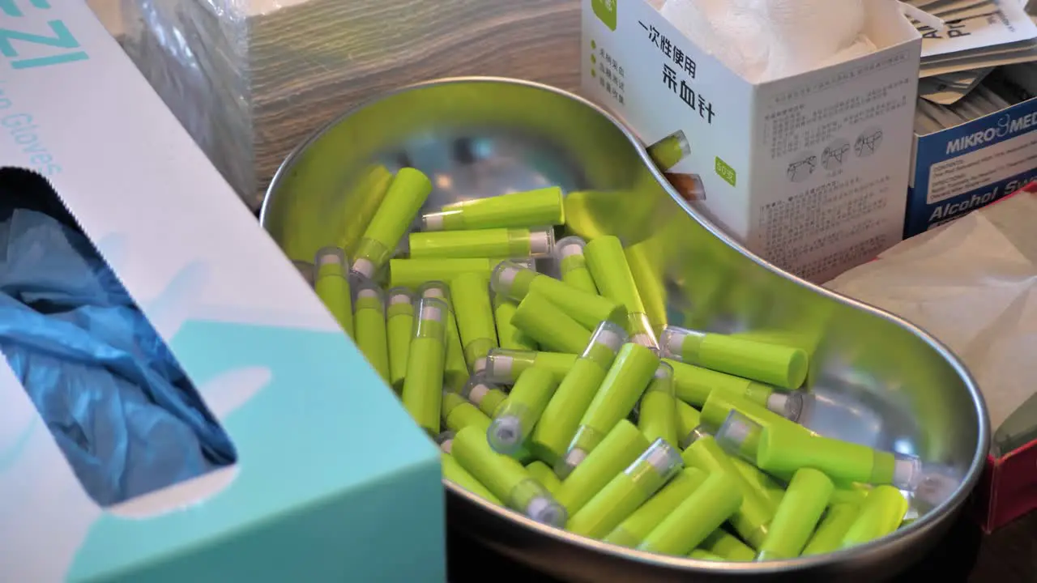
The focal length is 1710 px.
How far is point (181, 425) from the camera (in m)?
0.35
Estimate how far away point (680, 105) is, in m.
0.47
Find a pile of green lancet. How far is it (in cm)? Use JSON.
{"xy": [595, 388], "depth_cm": 43.5}
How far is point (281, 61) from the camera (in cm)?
48.0
